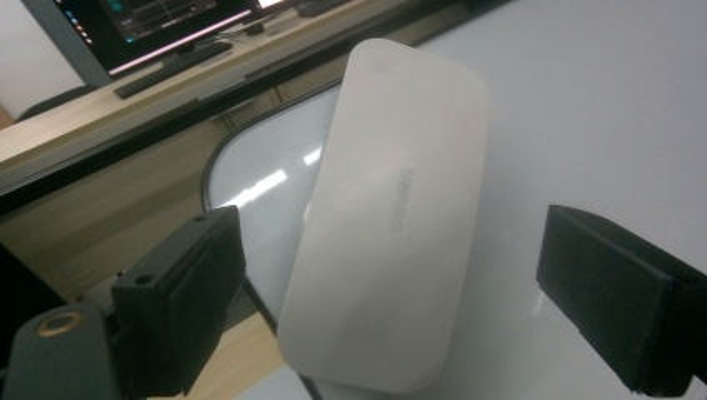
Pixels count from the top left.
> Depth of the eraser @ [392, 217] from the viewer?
The depth is 0.142 meters.
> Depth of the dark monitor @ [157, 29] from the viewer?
The depth is 1.306 meters.
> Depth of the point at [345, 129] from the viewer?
The depth is 0.146 meters.
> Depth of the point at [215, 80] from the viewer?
The depth is 1.146 meters.
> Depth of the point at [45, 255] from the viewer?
The depth is 1.120 meters.
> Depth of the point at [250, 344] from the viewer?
The depth is 0.393 meters.
